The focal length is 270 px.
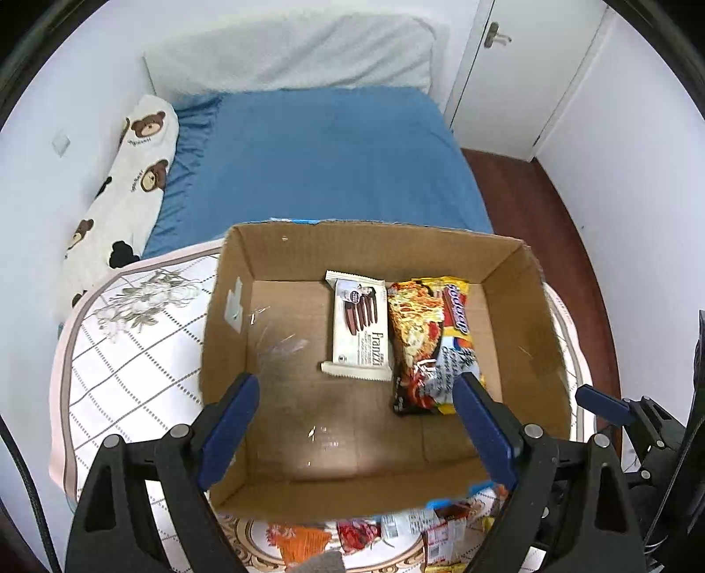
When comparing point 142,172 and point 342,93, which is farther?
point 342,93

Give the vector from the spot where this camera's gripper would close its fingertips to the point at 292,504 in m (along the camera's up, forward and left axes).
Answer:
(-0.131, 0.038, 0.049)

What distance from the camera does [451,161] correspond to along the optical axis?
34.67 inches

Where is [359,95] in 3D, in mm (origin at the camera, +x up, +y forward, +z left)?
(937, 997, -26)

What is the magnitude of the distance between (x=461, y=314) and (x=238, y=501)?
296mm

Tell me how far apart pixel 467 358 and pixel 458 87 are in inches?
63.79

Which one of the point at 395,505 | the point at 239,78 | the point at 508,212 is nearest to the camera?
the point at 395,505

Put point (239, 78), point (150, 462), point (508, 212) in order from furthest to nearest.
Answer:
point (508, 212)
point (239, 78)
point (150, 462)

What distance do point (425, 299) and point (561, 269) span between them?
5.159 ft

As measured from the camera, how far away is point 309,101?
37.74 inches

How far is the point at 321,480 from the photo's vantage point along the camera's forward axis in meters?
0.237

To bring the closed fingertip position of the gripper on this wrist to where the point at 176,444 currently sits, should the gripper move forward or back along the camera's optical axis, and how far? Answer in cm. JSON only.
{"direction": "back", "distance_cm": 7.0}

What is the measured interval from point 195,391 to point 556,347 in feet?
1.297

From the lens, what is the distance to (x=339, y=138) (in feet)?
2.872

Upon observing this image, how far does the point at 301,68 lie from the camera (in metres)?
0.920

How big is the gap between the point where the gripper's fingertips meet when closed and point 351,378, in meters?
0.164

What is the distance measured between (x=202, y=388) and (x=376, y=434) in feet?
0.605

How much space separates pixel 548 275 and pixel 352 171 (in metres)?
1.260

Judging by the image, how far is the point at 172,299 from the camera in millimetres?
290

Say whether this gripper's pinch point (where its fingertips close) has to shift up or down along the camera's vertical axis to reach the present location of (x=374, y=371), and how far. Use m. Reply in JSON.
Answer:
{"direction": "down", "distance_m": 0.042}

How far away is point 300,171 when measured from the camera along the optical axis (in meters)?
0.808

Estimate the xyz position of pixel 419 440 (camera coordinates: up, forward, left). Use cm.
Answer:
(-15.7, 26.7, -7.3)

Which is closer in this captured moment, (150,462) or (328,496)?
(150,462)

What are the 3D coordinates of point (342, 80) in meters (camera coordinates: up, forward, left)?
(1.066, 1.007, 0.057)

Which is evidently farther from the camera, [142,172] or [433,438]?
[142,172]

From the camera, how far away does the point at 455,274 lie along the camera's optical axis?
327 mm

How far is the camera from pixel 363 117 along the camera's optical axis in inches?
36.75
